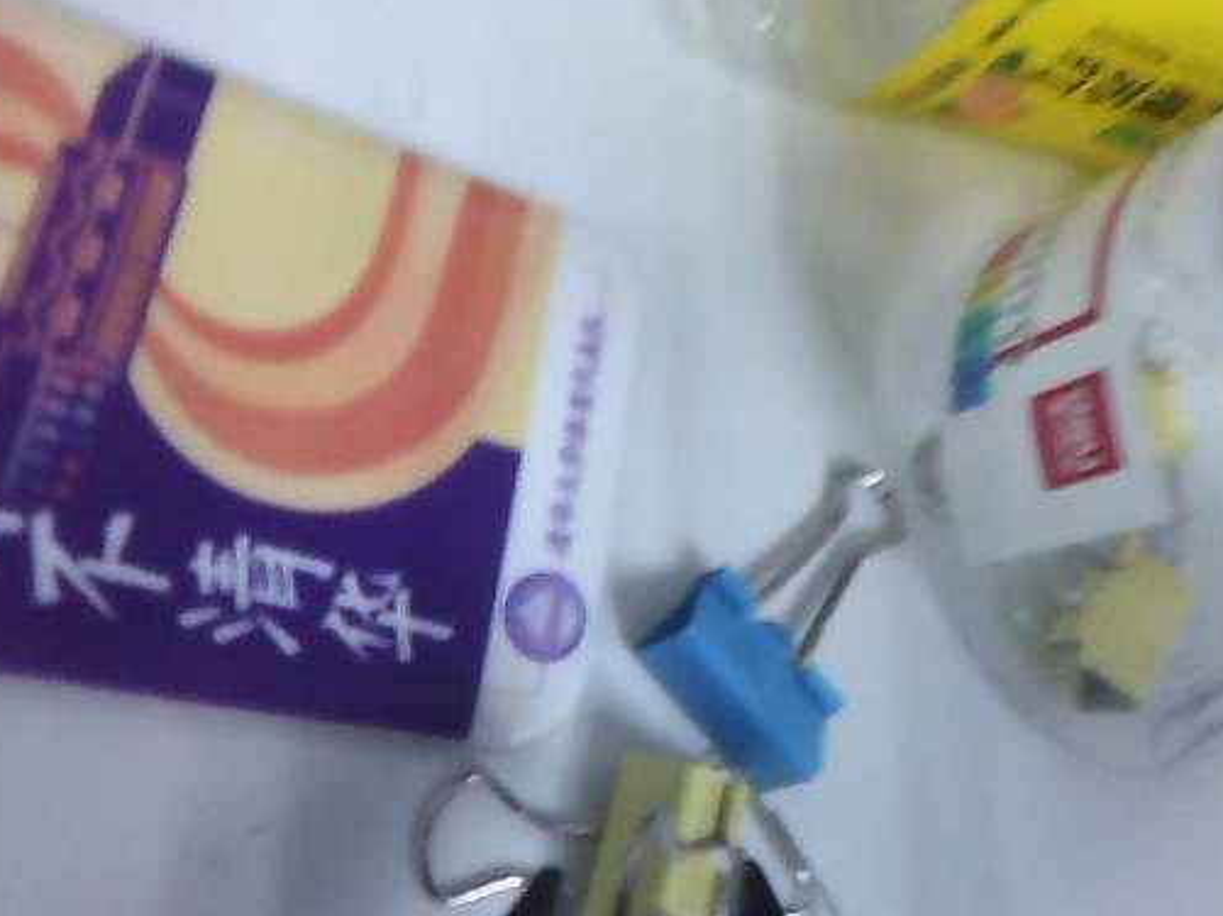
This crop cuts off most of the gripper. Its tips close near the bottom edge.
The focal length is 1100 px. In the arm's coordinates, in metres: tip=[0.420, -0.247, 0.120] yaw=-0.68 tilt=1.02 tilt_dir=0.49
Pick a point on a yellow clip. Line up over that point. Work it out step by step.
Yellow clip: pixel (657, 883)
Spot straight below the gripper: (498, 897)
Offset right in the picture: about 0.012 m
Offset up in the picture: about 0.002 m
Picture right, in the arm's axes = (cos(yaw), sin(yaw)) = (cos(-0.68), sin(-0.68)) = (0.778, -0.629)
Picture up, in the arm's axes = (-sin(yaw), cos(yaw)) = (0.629, 0.778)
Move = offset right * picture right + offset up * picture up = 0.012 * (0.778, -0.629) + 0.002 * (0.629, 0.778) = (0.011, -0.006) m
New position = tip + move = (0.420, -0.247) + (0.011, -0.006) = (0.431, -0.253) m
Distance to move = sqrt(0.011^2 + (-0.006)^2) = 0.013 m
Lined up before the move (within 0.02 m)? 0.013 < 0.02, so yes
